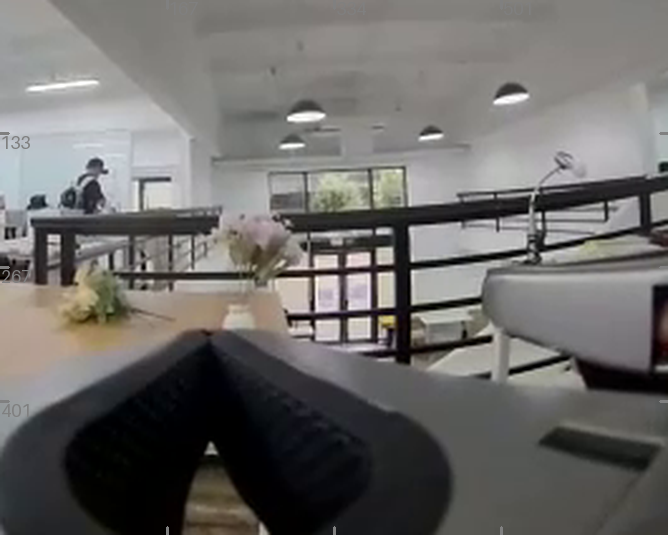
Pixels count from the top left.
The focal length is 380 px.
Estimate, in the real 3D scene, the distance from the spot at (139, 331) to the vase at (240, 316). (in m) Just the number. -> 0.33
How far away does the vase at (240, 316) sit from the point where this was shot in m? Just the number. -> 0.70
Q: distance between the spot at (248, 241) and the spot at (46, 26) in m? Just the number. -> 5.06
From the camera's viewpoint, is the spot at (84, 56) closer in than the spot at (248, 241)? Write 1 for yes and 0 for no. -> 0
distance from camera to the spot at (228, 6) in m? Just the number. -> 3.71
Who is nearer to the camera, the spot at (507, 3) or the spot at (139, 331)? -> spot at (139, 331)
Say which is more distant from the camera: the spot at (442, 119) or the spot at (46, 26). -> spot at (442, 119)
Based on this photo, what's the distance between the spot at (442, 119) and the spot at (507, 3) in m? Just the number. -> 2.92
